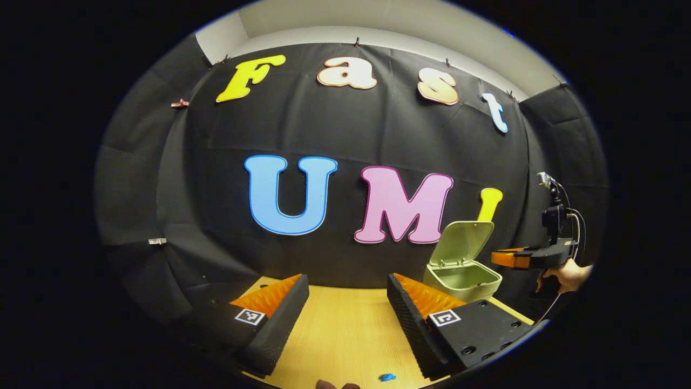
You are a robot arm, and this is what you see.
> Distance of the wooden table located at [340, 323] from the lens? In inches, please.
About 17.9 inches
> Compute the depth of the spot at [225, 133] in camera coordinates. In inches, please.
About 19.3 inches
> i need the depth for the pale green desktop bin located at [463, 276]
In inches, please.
About 17.7 inches
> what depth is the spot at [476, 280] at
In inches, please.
About 14.8 inches
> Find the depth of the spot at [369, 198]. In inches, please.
About 22.2 inches
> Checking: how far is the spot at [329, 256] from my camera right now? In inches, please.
About 24.3 inches
